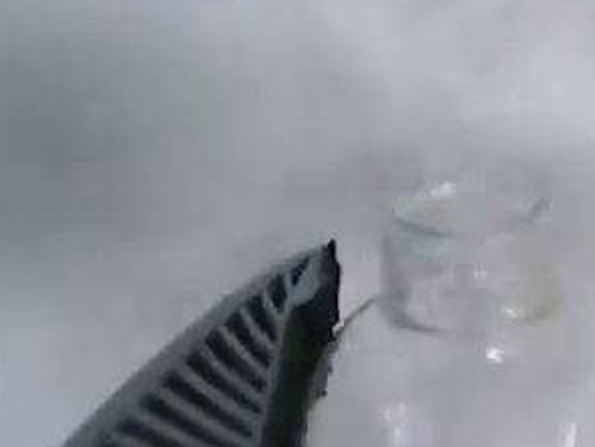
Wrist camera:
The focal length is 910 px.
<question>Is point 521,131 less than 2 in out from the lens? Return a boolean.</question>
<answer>false</answer>
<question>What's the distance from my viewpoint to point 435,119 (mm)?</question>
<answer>around 122 mm</answer>
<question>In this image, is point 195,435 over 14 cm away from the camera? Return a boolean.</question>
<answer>false</answer>
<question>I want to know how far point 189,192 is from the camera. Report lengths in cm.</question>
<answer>around 13.2 cm</answer>
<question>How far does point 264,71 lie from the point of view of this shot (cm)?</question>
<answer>around 12.0 cm</answer>
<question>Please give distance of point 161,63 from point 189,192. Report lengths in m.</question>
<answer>around 0.020 m</answer>
